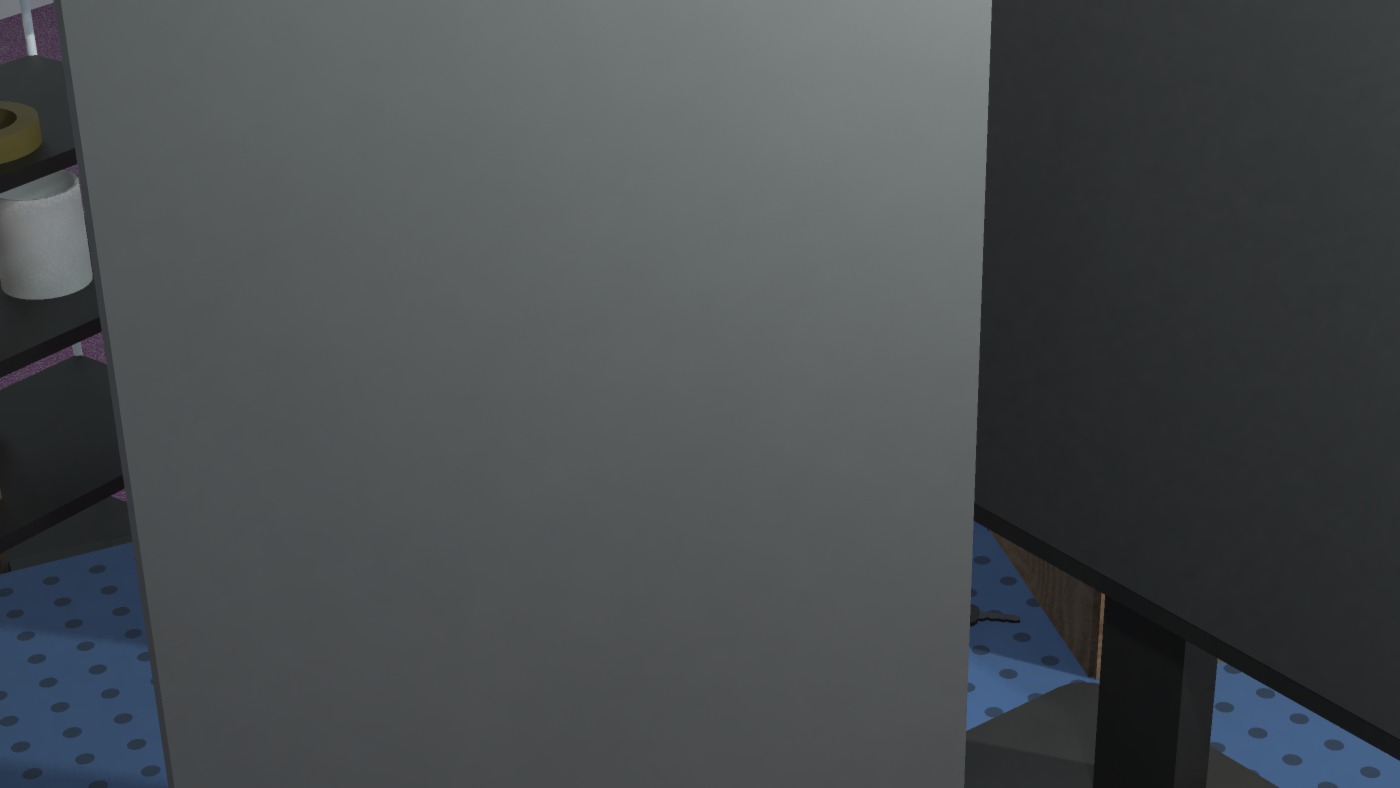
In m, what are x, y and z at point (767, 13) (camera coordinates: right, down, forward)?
(0.022, -0.123, 0.765)

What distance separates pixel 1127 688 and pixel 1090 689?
13.1 centimetres

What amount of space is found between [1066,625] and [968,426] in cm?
58.9

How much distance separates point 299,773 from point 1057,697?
21.63 inches

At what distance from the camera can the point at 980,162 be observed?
2.573ft

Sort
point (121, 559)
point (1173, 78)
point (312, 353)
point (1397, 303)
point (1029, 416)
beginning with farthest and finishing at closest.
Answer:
point (121, 559) → point (1029, 416) → point (1173, 78) → point (1397, 303) → point (312, 353)

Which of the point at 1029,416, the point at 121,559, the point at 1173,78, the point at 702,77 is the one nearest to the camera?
the point at 702,77

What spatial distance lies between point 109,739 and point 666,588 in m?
0.58

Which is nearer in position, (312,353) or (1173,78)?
(312,353)

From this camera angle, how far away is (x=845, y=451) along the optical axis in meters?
0.83

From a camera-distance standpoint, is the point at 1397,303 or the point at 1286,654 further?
the point at 1286,654

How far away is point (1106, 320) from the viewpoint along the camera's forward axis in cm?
112.4

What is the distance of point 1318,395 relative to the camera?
3.372ft

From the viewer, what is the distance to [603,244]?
31.67 inches

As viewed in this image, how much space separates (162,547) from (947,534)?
28.7cm

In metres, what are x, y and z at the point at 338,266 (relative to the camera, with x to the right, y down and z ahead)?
(-0.125, -0.044, 0.813)

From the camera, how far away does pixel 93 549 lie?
8.135 feet

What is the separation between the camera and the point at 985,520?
4.083 ft

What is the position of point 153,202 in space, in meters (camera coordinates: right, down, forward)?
(-0.187, -0.065, 0.806)

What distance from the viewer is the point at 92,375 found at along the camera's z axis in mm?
2489

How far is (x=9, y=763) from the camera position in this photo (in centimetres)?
130.8

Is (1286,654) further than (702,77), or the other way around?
(1286,654)

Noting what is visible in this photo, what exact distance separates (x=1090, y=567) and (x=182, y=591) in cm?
49.7
